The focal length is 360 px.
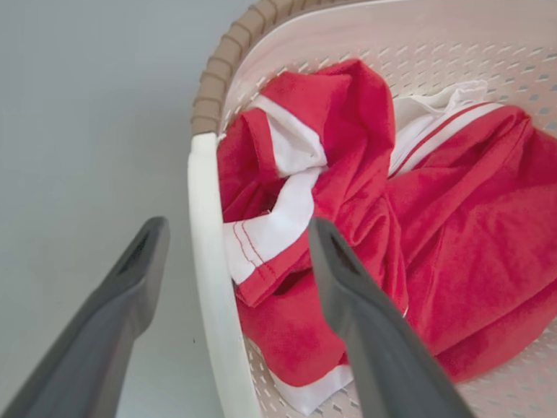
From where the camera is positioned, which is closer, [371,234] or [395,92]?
[371,234]

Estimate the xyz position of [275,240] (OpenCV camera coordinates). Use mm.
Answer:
(-1, 15, 168)

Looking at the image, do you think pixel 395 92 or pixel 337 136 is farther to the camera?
pixel 395 92

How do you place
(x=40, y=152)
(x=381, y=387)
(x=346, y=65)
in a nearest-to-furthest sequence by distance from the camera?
(x=381, y=387) → (x=346, y=65) → (x=40, y=152)

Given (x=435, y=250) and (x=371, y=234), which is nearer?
(x=371, y=234)

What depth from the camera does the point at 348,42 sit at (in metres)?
0.177

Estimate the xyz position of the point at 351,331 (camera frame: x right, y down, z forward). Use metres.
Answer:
(0.016, 0.027, 0.080)

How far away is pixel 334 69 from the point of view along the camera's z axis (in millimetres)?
188

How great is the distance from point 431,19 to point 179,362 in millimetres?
261

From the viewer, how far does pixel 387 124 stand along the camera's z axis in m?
0.195

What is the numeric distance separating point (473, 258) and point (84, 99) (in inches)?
11.10

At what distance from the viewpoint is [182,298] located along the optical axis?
0.824ft

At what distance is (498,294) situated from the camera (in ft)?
0.726

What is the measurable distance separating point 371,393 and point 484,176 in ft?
0.710

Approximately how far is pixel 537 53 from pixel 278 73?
0.583 feet

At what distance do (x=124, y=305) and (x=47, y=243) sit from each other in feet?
0.642

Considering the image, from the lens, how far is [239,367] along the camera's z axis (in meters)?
0.100

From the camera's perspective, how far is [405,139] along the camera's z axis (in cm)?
26.7

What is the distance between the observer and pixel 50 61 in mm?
231

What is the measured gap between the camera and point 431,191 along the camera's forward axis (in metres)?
0.247

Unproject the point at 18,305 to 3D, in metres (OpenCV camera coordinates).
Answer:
(-0.176, 0.066, 0.215)

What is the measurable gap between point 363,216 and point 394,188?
0.228ft

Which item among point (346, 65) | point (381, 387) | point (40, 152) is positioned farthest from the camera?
point (40, 152)
